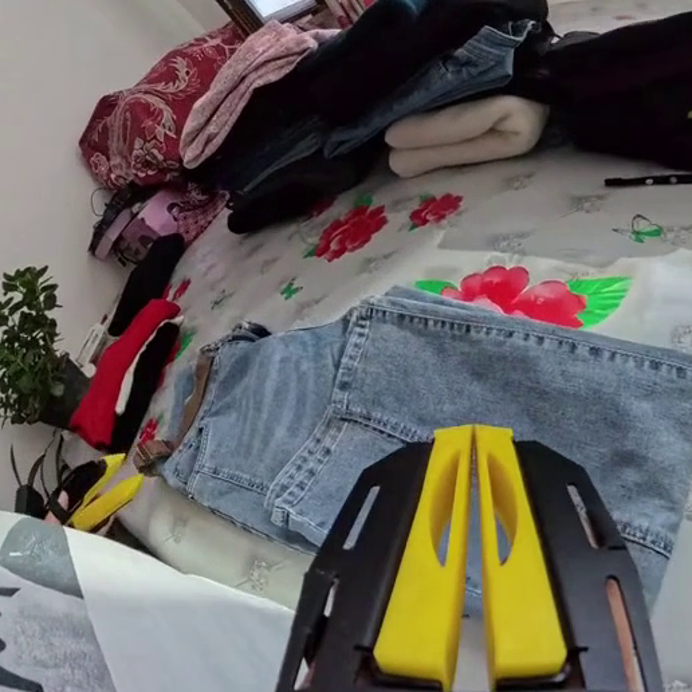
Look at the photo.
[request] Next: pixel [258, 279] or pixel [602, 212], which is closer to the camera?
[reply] pixel [602, 212]
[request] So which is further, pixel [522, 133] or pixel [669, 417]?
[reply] pixel [522, 133]
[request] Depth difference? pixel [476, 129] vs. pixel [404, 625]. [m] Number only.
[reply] 0.396
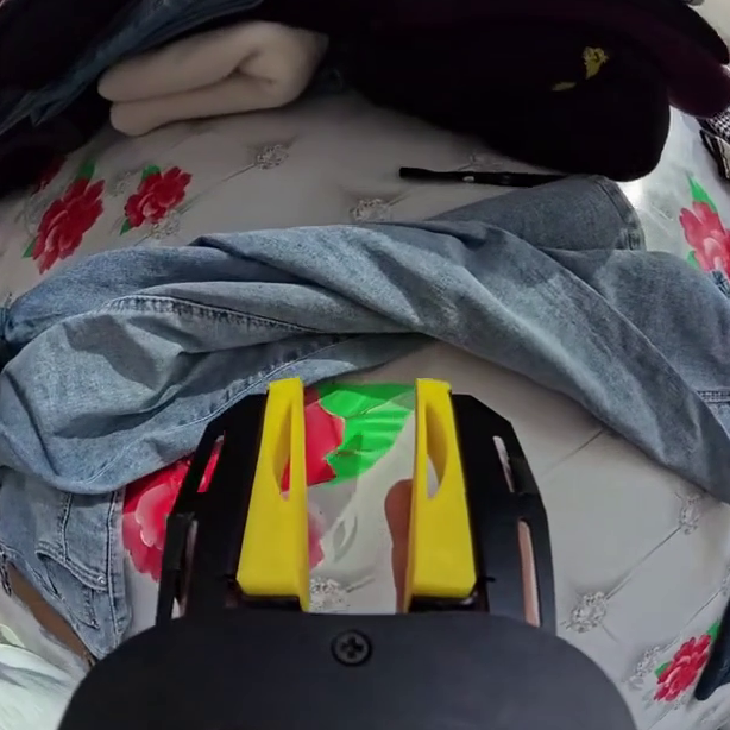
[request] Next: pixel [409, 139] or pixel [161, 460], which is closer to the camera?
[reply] pixel [161, 460]
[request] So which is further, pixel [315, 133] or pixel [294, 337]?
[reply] pixel [315, 133]
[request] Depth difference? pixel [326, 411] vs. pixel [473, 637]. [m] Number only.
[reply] 0.152
